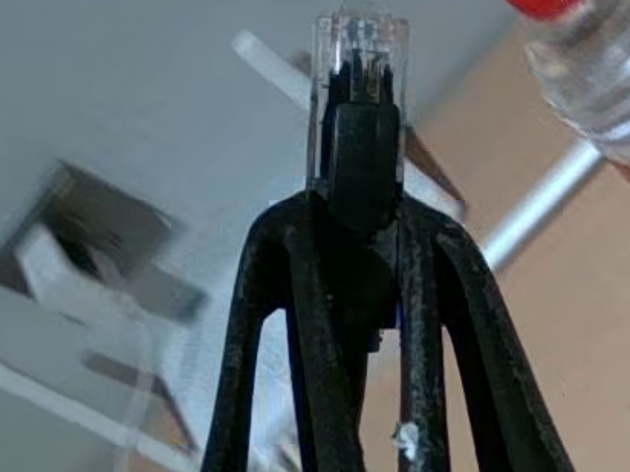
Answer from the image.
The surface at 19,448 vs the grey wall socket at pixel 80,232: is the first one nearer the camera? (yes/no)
No.
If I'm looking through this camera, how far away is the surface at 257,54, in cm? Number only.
56.3
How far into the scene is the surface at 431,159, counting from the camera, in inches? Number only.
25.2
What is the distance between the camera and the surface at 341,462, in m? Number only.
0.092
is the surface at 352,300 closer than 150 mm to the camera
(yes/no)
Yes.
